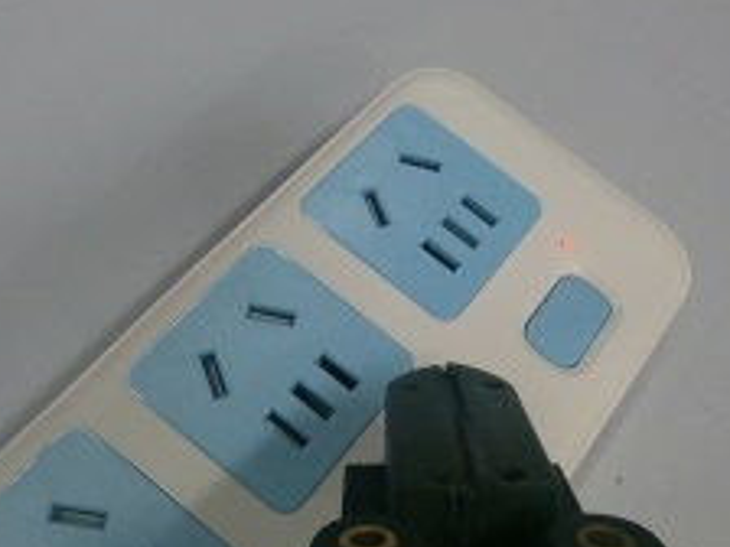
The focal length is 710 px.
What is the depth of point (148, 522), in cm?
10.2
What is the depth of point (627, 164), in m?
0.18
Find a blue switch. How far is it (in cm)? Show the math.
Pixel: (568, 320)
Endpoints: (542, 301), (594, 340)
Span in pixels = √((594 − 542)² + (340 − 301)²) = 65 px
Actual span ≈ 1.2 cm
Distance = focal length × actual span ÷ span in pixels = 710 × 1.2 ÷ 65 = 13.1 cm
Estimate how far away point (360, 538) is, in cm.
7.4
